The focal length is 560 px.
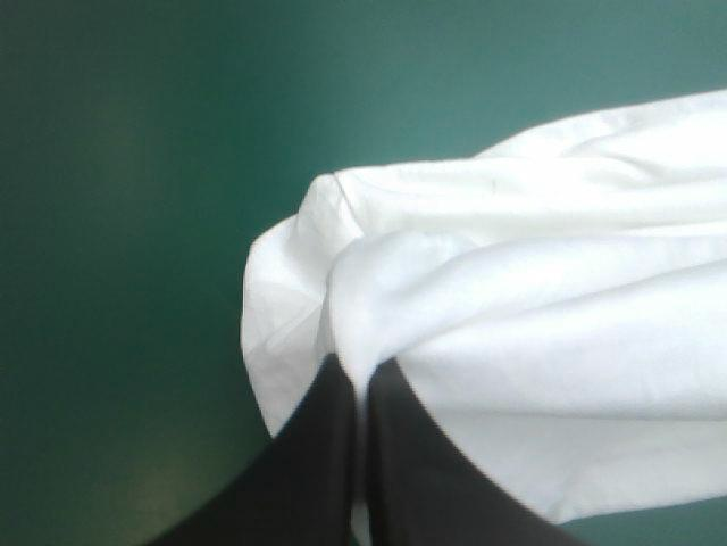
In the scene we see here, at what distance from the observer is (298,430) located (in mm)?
85

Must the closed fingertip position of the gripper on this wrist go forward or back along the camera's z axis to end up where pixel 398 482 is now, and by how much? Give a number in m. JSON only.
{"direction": "back", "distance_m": 0.049}

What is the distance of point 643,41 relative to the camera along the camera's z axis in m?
0.27

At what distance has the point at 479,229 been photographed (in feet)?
0.76

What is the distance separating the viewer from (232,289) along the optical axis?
263 mm

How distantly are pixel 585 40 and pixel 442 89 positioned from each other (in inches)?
2.77

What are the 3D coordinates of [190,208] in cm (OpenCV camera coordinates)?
(-8.2, -1.8, 27.3)

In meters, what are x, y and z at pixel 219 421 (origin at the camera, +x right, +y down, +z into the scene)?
(-0.062, 0.079, 0.252)

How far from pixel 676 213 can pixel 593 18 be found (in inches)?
4.14

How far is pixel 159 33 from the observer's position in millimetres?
291

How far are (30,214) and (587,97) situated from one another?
0.27 meters

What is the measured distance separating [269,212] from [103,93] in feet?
0.35

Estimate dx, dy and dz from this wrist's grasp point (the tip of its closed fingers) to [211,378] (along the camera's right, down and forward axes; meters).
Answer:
(-0.068, 0.029, 0.136)

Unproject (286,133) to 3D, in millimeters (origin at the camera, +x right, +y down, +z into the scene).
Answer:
(-35, -54, 274)

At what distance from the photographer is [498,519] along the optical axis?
0.06 m

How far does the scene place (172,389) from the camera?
257mm

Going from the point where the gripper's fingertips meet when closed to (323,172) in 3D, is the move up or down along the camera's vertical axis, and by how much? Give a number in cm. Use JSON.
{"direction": "up", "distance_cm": 6.6}

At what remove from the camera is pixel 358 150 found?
0.27m

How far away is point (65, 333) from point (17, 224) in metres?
0.06

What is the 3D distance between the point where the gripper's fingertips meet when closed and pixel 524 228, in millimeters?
133

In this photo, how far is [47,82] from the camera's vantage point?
293 mm

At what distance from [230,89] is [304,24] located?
5.0cm
